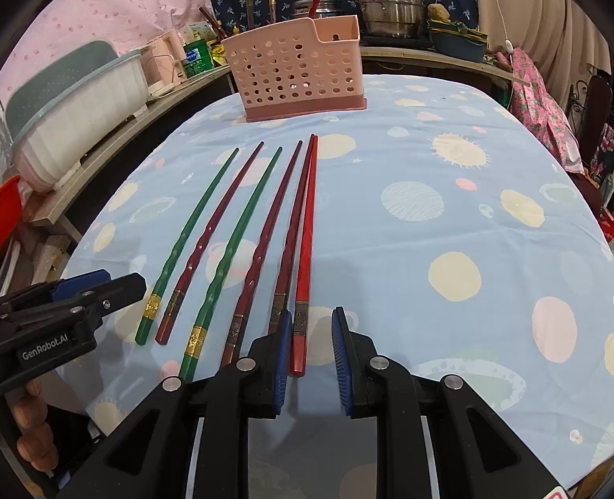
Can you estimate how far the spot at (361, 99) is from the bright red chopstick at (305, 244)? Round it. 25 centimetres
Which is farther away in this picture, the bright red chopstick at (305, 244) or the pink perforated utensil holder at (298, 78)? The pink perforated utensil holder
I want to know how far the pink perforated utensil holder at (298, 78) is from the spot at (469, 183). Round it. 25 centimetres
